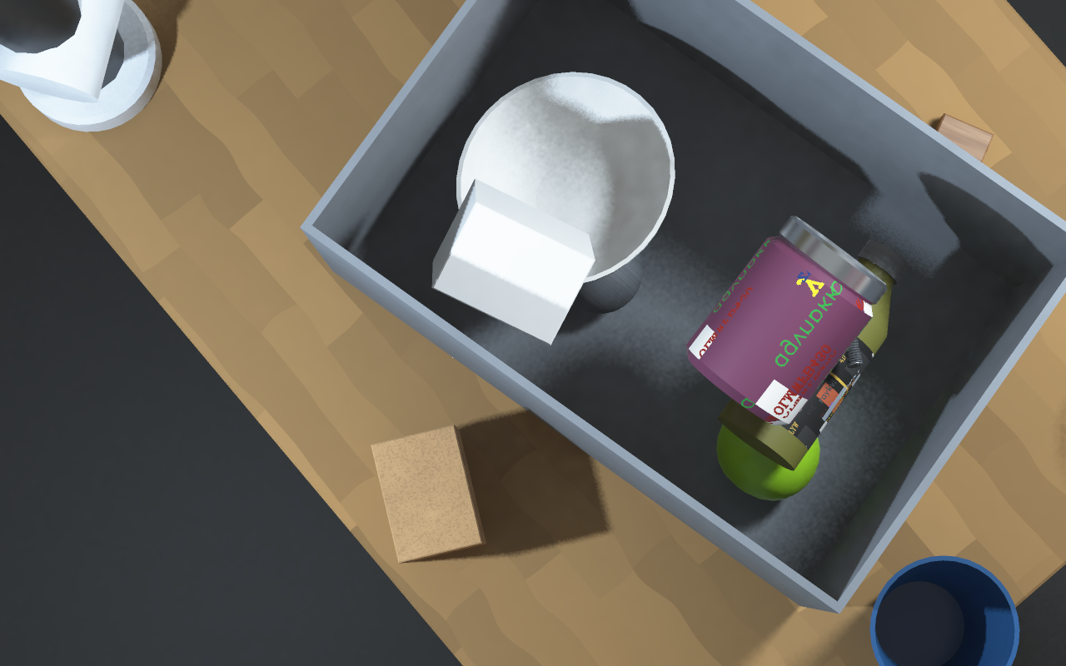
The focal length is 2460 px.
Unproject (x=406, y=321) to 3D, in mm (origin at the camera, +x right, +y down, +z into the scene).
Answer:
(-82, -7, 1603)

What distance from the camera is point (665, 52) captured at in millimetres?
1647

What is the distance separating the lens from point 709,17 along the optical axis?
1.509 m

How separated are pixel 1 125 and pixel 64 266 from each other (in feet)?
0.509

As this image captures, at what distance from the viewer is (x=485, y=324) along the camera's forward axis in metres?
1.631

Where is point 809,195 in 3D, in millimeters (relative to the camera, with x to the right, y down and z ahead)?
(184, -92, 1638)

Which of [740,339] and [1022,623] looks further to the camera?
[1022,623]

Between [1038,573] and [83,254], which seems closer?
[1038,573]

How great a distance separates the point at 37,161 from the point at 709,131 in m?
0.992

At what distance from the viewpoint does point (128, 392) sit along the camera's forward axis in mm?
2405

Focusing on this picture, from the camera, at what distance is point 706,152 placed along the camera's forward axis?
164.1 cm

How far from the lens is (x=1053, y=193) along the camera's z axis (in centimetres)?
164.0

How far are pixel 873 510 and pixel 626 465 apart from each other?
184 millimetres

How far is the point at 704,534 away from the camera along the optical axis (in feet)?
5.194

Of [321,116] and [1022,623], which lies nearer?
[321,116]

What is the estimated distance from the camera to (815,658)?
1.613 m

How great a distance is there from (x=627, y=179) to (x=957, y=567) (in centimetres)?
32.3
